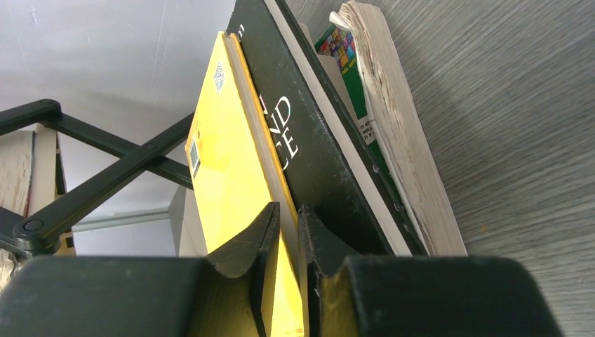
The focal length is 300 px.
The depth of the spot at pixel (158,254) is 90 centimeters.
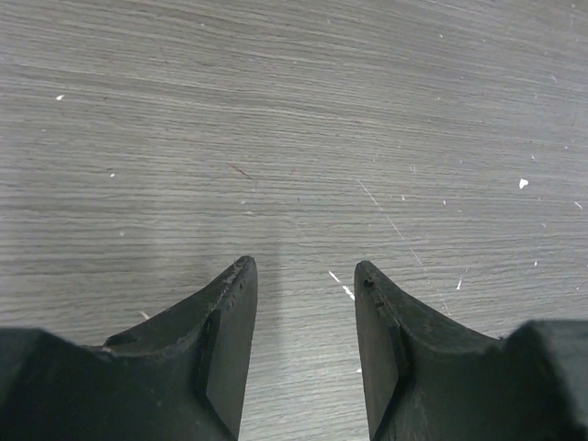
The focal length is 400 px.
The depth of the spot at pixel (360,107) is 26 centimeters.
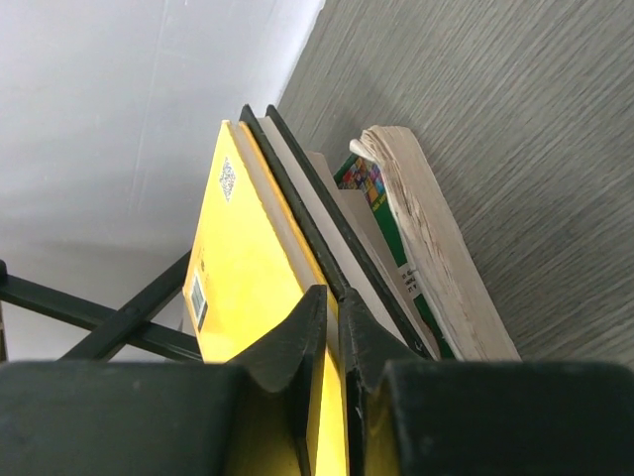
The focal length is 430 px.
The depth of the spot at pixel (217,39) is 33 centimeters.
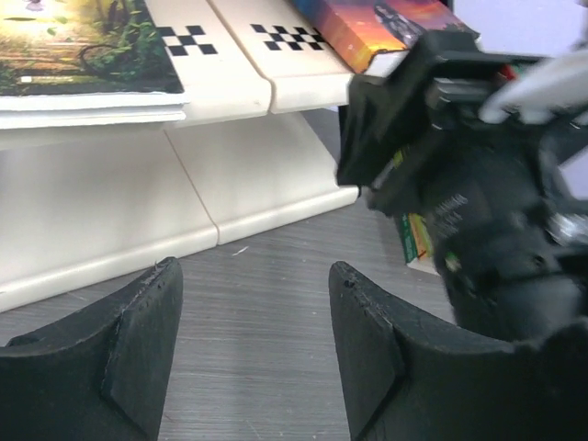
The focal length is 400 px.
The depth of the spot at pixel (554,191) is 16 centimeters.
